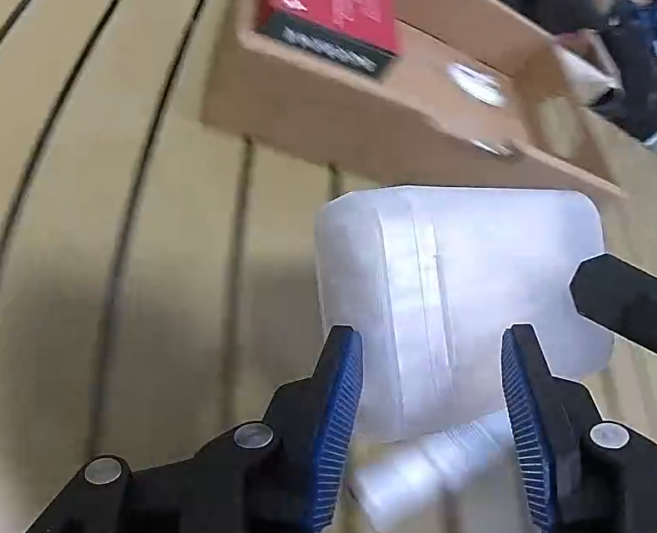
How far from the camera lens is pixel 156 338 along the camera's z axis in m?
0.226

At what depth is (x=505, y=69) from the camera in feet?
1.602

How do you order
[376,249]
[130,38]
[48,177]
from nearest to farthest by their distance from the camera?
[376,249] < [48,177] < [130,38]

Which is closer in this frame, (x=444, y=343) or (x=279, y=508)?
(x=279, y=508)

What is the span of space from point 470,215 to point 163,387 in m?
0.155

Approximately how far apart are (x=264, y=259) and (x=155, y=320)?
0.070 metres

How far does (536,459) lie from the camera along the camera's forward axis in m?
0.079

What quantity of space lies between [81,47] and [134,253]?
0.139 metres

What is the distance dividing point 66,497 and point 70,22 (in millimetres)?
300

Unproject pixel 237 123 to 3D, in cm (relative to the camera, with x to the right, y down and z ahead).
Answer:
(-5.4, -8.1, 28.6)

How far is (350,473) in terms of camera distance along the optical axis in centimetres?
23.8

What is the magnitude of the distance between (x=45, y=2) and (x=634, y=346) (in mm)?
539

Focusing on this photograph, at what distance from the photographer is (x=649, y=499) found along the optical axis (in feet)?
0.190

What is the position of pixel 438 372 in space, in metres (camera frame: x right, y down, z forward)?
(0.027, 0.027, 0.124)

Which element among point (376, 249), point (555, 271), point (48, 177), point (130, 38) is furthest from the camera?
point (130, 38)

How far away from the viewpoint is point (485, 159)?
313 mm

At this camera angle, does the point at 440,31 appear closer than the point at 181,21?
No

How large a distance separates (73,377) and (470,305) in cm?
16.8

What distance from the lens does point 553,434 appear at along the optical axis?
78 mm

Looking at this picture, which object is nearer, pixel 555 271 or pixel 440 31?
pixel 555 271

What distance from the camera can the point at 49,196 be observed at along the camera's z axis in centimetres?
22.6

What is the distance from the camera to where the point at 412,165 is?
0.321 m

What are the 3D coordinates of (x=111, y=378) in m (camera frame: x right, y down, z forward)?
(-0.096, 0.050, 0.208)
